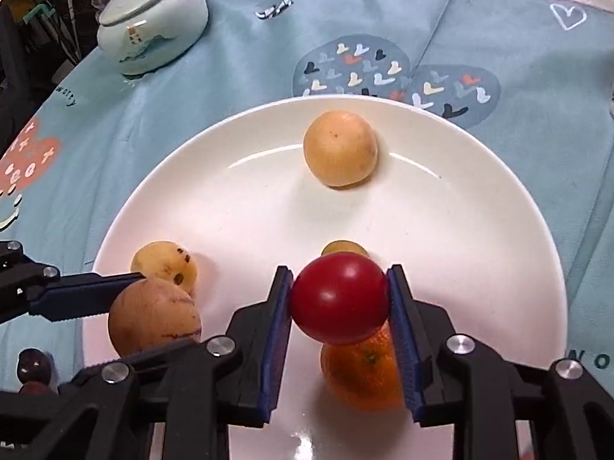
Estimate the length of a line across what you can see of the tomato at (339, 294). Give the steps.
True span ≈ 2.8 cm
Opposite edges: (339, 252), (339, 344)
Apparent span = 344 - 252 = 92 px
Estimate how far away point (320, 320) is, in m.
0.101
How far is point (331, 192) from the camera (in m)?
0.219
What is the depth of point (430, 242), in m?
0.189
